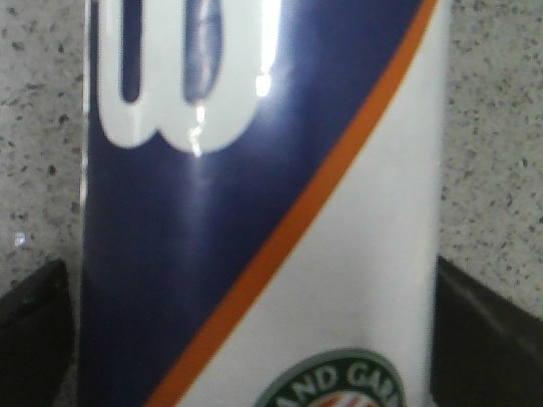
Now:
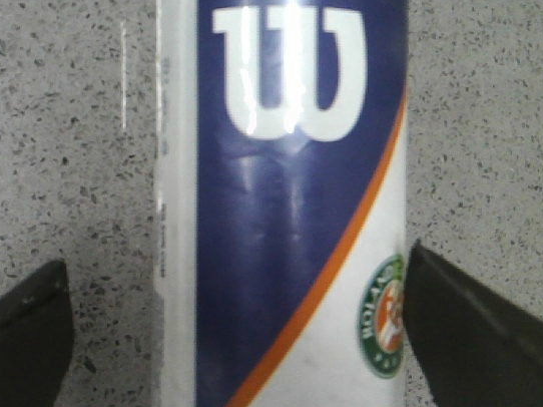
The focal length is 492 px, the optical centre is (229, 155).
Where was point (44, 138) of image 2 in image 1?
[26, 142]
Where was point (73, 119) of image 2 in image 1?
[62, 118]
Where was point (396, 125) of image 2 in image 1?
moved
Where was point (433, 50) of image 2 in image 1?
[514, 28]
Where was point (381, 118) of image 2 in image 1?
moved
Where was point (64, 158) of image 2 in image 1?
[51, 167]
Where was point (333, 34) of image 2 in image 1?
moved
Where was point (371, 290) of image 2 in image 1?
moved
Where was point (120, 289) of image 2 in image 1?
hidden
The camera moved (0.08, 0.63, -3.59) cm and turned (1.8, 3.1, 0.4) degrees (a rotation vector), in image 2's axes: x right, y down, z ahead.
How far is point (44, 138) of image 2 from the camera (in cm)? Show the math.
In image 1: (26, 142)
Lens distortion: small
With the camera's turn undone = (26, 142) rotated by (-1.8, -3.1, -0.4) degrees = (-6, 159)
Parallax in x = -6 - 44 = -50 px
Pixels from centre = -6 - 229 = -235 px
Depth = (focal length * move right - pixels from centre * move ahead) / parallax = (492 * 0.08 - (-235) * (-3.59)) / (-50) = (39.36 - 843.65) / (-50) = -804.29 / (-50) = 16.1 cm
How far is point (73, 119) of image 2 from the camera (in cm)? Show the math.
In image 1: (62, 118)
Lens distortion: small
With the camera's turn undone = (62, 118) rotated by (-1.8, -3.1, -0.4) degrees = (32, 134)
Parallax in x = 32 - 73 = -41 px
Pixels from centre = 32 - 229 = -197 px
Depth = (focal length * move right - pixels from centre * move ahead) / parallax = (492 * 0.08 - (-197) * (-3.59)) / (-41) = (39.36 - 707.23) / (-41) = -667.87 / (-41) = 16.3 cm
